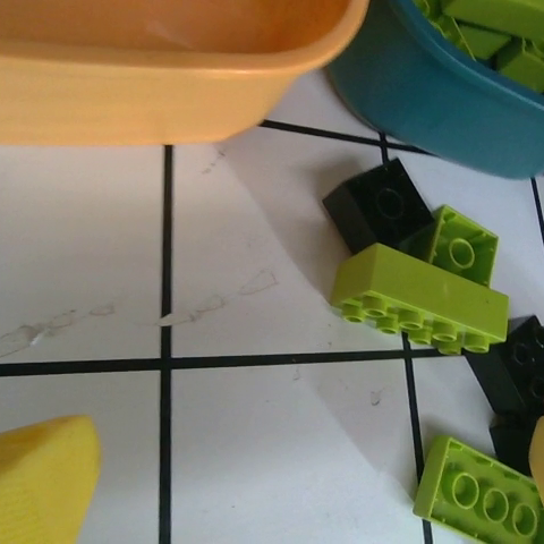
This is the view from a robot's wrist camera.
> How much left-right adjustment before the fingers are lined up with the teal container @ [404, 78]? A rough figure will do.
4 centimetres right.
> Distance, please: fingertips to the green brick @ [385, 288]. A rough figure will do.
8 centimetres.
> how far away is the teal container @ [404, 78] from the camera in this shot
A rough figure will do.
17 centimetres.
